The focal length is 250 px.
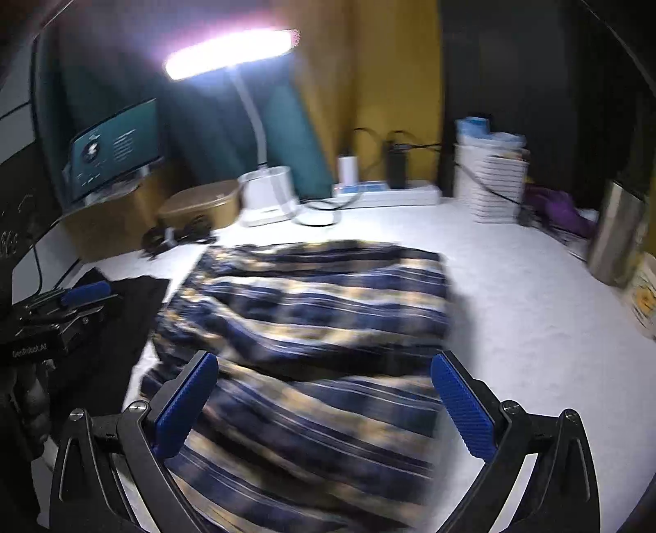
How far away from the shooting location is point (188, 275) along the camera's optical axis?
225 millimetres

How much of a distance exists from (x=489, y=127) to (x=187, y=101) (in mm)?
522

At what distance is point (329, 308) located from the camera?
0.191 metres

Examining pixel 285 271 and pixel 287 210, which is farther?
pixel 287 210

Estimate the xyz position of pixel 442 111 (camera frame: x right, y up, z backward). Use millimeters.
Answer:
(199, 291, -324)

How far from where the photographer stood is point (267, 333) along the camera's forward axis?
0.186 metres

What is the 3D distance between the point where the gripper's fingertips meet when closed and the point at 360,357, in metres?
0.045

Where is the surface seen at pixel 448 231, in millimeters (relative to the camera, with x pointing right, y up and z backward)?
(185, 76, -344)

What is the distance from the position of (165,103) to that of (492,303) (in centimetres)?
64.2

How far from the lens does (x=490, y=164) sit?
0.287 m

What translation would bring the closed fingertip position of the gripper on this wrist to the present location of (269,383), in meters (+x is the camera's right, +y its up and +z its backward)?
(-0.037, -0.028, -0.020)

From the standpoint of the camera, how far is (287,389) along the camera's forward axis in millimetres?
147

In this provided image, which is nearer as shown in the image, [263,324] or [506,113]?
[263,324]

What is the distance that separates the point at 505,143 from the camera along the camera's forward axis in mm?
258

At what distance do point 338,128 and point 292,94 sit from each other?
0.124 metres

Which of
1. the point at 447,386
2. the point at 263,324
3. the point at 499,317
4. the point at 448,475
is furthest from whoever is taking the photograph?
the point at 499,317

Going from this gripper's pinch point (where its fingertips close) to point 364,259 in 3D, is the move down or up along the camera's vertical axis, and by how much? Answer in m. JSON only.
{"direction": "up", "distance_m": 0.057}

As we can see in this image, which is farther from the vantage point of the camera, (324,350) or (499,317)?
(499,317)

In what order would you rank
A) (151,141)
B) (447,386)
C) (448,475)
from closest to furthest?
(447,386)
(448,475)
(151,141)

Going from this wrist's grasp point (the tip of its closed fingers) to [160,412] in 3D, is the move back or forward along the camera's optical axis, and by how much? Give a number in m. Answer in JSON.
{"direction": "back", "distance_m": 0.068}

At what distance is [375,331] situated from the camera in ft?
0.563

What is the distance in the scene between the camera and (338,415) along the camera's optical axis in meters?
0.136

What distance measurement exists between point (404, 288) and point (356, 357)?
72 millimetres

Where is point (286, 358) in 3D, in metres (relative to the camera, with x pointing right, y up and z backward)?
(-0.027, -0.052, -0.167)

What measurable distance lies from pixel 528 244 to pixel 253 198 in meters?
0.475

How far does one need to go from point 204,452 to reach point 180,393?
10.7 centimetres

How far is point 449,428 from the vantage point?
0.491ft
